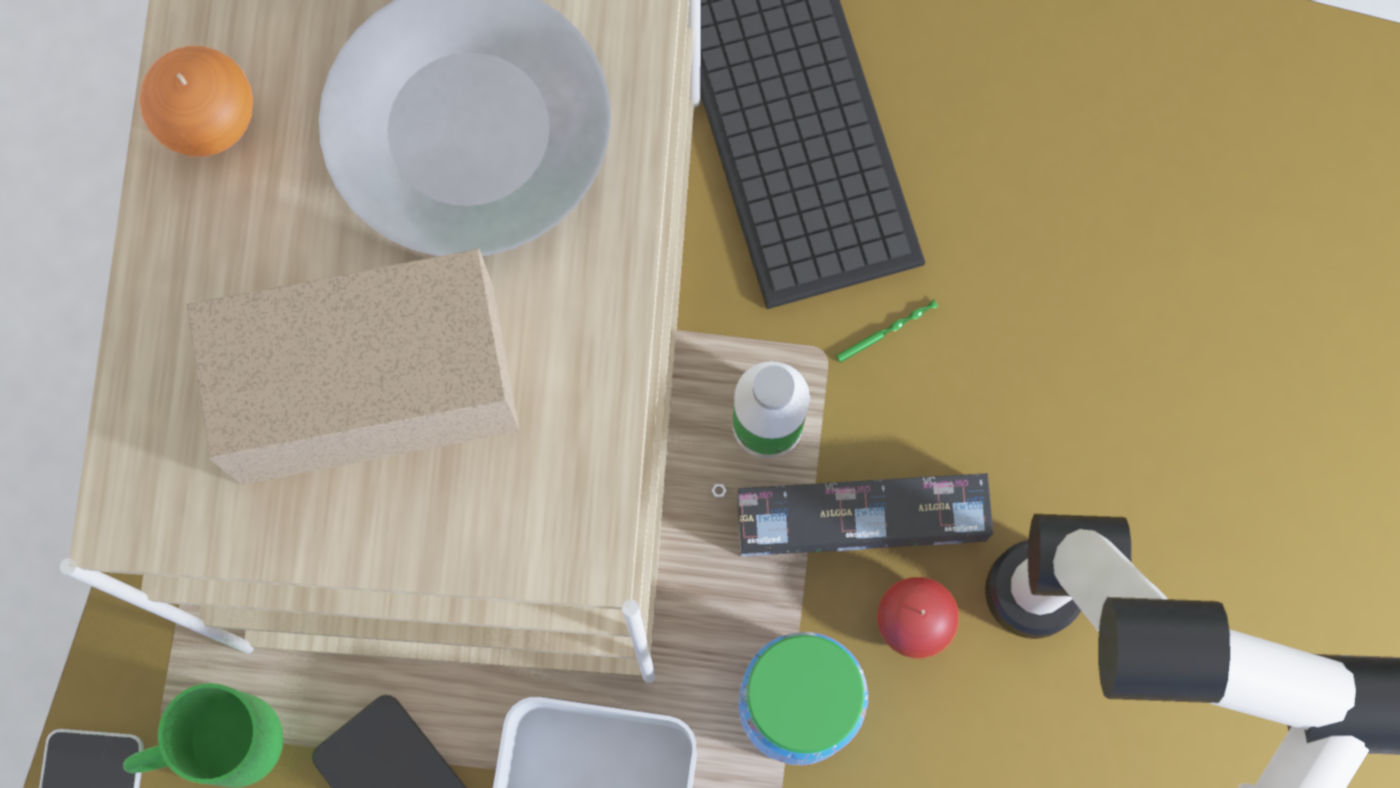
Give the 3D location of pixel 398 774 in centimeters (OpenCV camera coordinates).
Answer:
(-22.4, 28.3, 151.1)

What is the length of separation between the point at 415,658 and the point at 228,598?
30.2cm

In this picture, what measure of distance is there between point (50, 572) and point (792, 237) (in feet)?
3.542

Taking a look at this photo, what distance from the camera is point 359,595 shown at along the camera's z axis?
124.3 centimetres

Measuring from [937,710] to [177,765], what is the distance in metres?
0.558

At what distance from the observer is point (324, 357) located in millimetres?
1046

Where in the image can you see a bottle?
(770, 409)

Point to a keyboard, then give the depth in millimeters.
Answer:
(802, 147), 1614 millimeters

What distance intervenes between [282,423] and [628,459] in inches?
7.51

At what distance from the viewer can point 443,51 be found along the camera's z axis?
3.804 ft

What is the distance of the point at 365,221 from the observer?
44.08 inches

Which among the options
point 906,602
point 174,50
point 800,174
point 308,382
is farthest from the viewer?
point 800,174

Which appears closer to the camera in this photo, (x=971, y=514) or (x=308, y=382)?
(x=308, y=382)

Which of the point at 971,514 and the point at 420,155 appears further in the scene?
the point at 971,514

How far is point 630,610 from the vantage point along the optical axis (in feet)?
3.593

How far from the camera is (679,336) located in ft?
5.229

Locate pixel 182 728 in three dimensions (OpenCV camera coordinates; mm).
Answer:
(-379, 245, 1489)

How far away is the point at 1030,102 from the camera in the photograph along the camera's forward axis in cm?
163.7

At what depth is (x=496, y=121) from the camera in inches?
45.34
